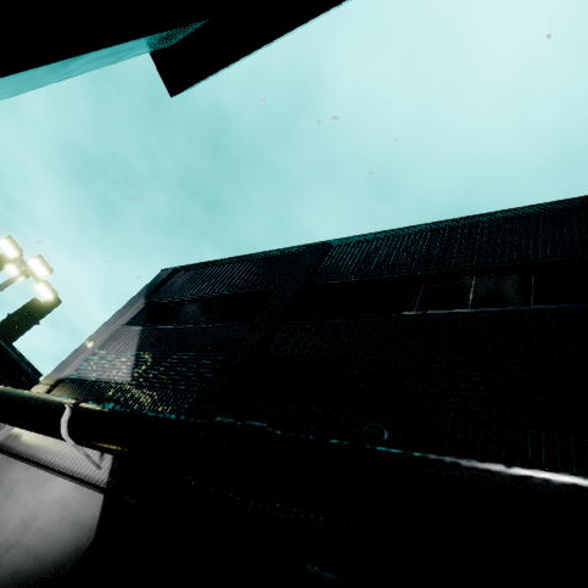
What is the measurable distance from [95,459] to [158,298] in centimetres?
831

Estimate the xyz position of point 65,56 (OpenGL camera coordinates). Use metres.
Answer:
(-2.44, 2.46, -4.18)

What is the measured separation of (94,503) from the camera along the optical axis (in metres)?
7.66

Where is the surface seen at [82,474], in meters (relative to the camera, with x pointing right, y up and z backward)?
(-5.13, -4.34, -8.58)

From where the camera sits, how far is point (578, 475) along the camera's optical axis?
12.9 feet

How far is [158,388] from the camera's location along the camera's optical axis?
10466mm

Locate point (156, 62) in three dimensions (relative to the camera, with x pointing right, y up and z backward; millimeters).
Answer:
(-2473, 3997, -7096)

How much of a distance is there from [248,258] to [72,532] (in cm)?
1102

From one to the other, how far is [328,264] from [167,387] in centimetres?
636

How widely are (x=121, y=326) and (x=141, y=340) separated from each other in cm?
235

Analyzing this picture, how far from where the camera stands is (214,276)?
15.9 metres

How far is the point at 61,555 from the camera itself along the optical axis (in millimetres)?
6793

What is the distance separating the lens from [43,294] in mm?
13637

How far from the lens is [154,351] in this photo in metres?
12.4

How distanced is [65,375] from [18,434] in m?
2.48

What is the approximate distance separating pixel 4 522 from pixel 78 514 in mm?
2315

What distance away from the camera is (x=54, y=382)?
42.0 ft

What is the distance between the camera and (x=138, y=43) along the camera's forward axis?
529 cm
